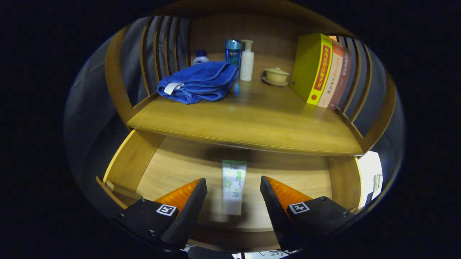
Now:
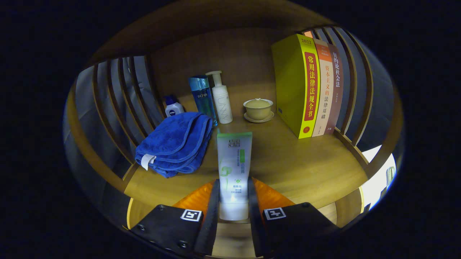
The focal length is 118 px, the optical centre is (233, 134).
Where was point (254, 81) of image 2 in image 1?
[277, 56]
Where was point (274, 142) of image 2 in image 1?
[287, 99]
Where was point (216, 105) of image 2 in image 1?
[242, 64]
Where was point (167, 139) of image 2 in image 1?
[201, 71]
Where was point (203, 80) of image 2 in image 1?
[237, 43]
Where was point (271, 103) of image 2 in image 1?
[287, 73]
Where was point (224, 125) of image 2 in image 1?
[243, 81]
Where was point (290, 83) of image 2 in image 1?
[306, 61]
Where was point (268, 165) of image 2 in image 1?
[282, 108]
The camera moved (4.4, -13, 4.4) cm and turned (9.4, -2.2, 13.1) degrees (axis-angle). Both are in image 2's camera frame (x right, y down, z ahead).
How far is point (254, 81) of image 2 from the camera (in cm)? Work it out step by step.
Same point in image 1: (277, 56)
Lens distortion: too large to triangulate
Depth by eye ≈ 37.1 cm
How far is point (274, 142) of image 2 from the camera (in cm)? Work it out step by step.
Same point in image 1: (287, 99)
Lens distortion: too large to triangulate
Depth by eye ≈ 28.6 cm
